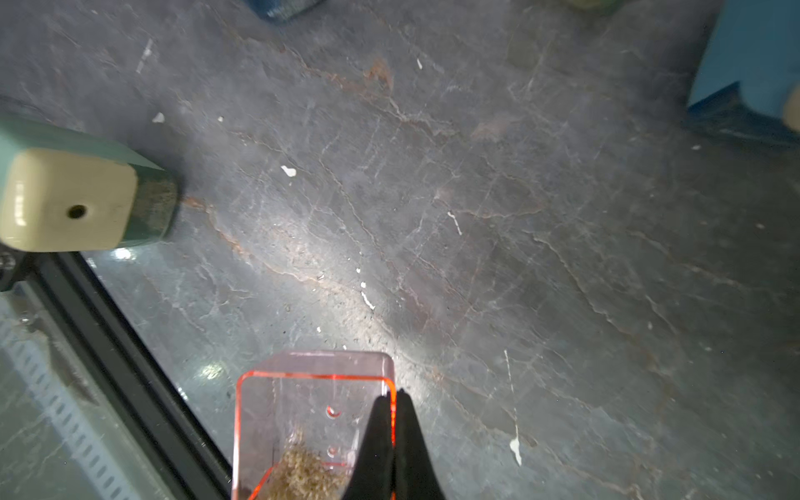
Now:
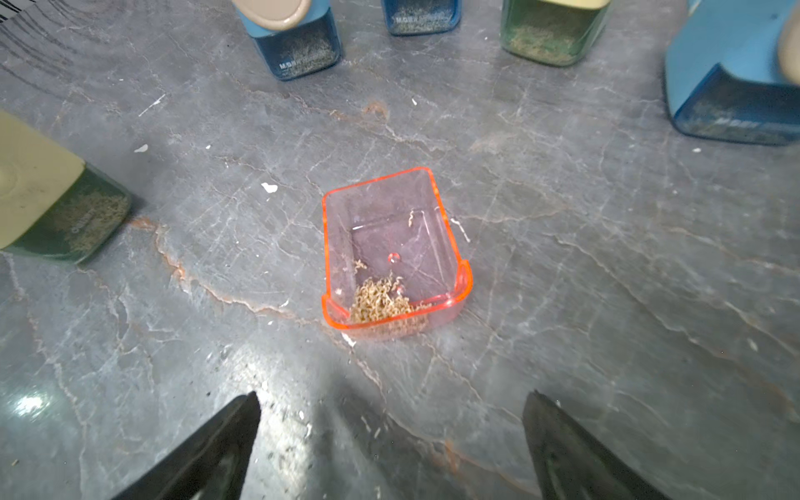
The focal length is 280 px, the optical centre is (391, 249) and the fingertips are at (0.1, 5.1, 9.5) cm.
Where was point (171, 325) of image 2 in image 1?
[246, 287]
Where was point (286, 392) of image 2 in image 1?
[333, 334]
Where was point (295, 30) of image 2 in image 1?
out of view
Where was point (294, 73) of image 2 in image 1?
[285, 17]
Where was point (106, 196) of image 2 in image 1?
[156, 182]
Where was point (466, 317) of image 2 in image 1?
[452, 294]
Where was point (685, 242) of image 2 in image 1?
[638, 245]
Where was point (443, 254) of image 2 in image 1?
[439, 244]
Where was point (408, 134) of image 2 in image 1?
[412, 111]
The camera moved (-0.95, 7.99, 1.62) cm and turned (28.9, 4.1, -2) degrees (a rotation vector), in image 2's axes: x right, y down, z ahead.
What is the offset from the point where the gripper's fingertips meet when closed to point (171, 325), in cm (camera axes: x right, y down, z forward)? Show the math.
Same point in image 1: (246, 287)
Lens distortion: small
With the camera's turn undone = (246, 287) rotated by (-28.9, -4.1, 2) degrees = (176, 456)
Disparity in y = 456 - 325 = 131 px
Pixels from centre = 456 - 249 = 207 px
Depth = (focal length * move down - pixels from centre * move ahead) / disparity = (280 * 7.99 - 207 * 1.62) / 131 = (2237.2 - 335.34) / 131 = 1901.86 / 131 = 14.5 cm
Right of the camera ≈ -11.4 cm
Down from the camera ≈ 3.7 cm
Offset = (right, down, depth) - fingertips = (-11.4, 3.7, 14.5) - (0.1, 5.1, 9.5) = (-11.5, -1.4, 5.0) cm
Between the fingers? no
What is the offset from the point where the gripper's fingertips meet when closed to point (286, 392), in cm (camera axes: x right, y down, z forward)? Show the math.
Same point in image 1: (333, 334)
Lens distortion: small
With the camera's turn undone = (333, 334) rotated by (-28.9, -4.1, 2) degrees = (278, 538)
Disparity in y = 538 - 392 = 146 px
Pixels from centre = 538 - 249 = 289 px
Depth = (focal length * move down - pixels from centre * move ahead) / disparity = (280 * 7.99 - 289 * 1.62) / 146 = (2237.2 - 468.18) / 146 = 1769.02 / 146 = 12.1 cm
Right of the camera ≈ -4.6 cm
Down from the camera ≈ 5.8 cm
Offset = (right, down, depth) - fingertips = (-4.6, 5.8, 12.1) - (0.1, 5.1, 9.5) = (-4.7, 0.7, 2.6) cm
Between the fingers? no
